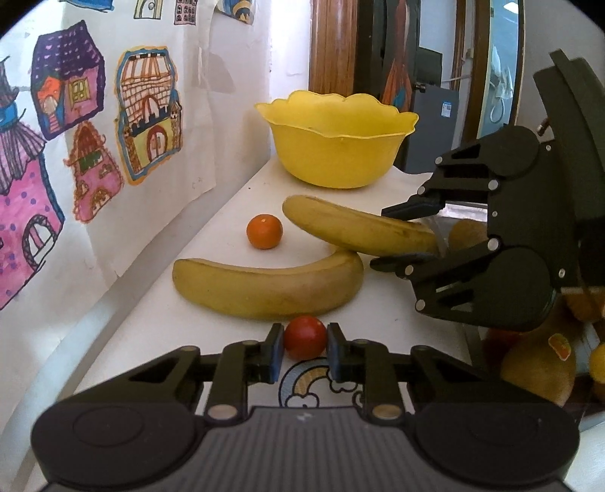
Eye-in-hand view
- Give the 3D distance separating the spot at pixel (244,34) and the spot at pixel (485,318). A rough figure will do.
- 16 in.
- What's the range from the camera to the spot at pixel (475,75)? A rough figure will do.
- 59 in.
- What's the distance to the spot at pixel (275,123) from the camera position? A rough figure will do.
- 11 in.
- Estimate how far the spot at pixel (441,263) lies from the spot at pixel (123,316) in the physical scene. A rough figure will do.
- 8 in.
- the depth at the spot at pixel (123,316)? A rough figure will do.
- 7 in.
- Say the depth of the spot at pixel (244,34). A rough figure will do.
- 11 in.
